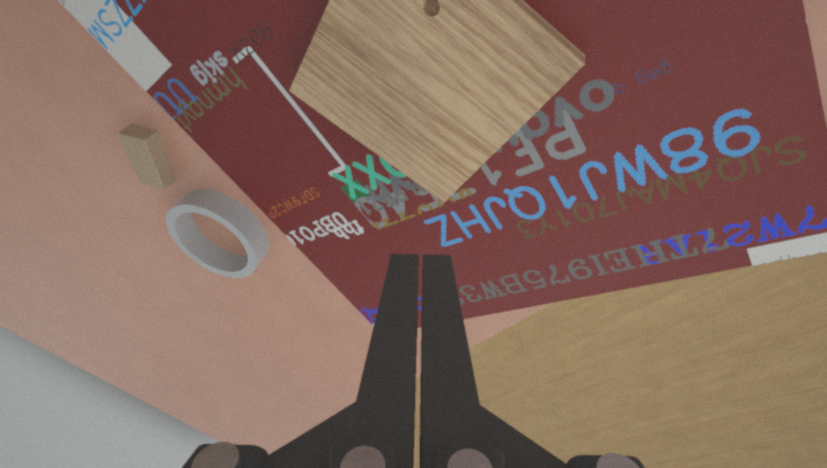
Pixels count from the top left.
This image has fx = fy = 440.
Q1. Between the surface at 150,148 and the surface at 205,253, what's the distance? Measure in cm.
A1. 12.3

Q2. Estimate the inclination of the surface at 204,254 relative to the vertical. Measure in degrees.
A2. 1

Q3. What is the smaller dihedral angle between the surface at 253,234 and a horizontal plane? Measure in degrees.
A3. 90

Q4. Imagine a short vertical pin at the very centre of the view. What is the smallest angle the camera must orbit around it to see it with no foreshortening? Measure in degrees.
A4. 44

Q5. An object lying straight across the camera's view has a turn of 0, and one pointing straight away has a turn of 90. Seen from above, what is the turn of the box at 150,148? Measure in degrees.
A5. 85

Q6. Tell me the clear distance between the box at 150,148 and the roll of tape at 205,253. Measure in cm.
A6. 1.6

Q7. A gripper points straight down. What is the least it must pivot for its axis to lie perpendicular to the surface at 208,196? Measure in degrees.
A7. 90

